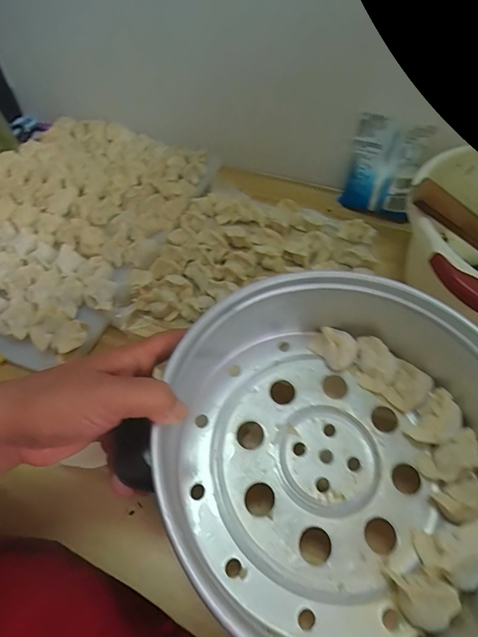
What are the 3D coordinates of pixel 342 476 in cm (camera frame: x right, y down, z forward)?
(8.5, 12.9, 29.8)

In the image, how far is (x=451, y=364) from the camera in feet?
1.047

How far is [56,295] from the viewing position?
1.344ft

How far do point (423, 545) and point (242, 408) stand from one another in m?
0.166

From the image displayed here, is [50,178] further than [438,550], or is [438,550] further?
[50,178]

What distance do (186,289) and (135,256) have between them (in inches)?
3.27

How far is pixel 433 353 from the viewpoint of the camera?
0.330 metres

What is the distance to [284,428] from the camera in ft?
1.044

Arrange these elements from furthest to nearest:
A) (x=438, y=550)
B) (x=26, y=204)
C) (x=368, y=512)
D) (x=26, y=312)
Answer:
1. (x=26, y=204)
2. (x=26, y=312)
3. (x=368, y=512)
4. (x=438, y=550)

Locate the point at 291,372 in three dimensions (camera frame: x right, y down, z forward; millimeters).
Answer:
(50, 52, 348)

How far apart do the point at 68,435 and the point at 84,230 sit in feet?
1.087

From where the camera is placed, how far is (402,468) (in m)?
0.302

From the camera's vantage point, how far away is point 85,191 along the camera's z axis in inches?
20.55

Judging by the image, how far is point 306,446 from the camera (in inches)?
12.24

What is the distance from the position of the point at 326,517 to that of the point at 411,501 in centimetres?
7.0

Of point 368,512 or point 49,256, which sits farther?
point 49,256

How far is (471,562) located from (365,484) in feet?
0.260

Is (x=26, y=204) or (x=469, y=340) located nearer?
(x=469, y=340)

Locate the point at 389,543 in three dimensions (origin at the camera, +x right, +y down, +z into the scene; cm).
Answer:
(11.2, 16.7, 27.1)

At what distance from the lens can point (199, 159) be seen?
0.583 meters

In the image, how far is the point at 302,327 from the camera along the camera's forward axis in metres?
0.374

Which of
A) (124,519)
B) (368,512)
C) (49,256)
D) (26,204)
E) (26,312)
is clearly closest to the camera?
(368,512)

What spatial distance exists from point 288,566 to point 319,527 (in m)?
0.036
